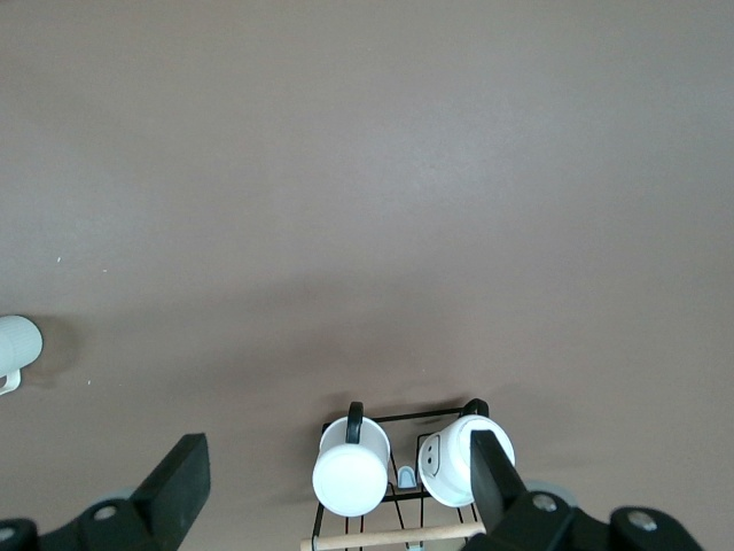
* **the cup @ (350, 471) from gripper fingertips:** 15 in.
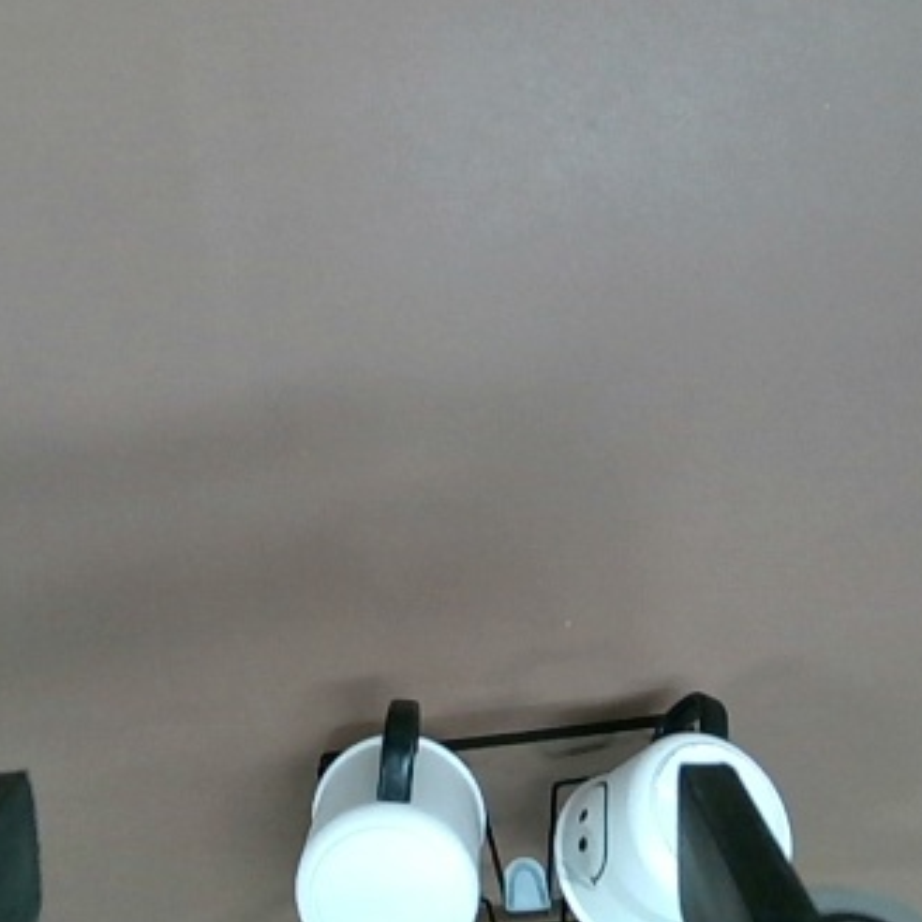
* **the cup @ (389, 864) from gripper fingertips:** 15 in.
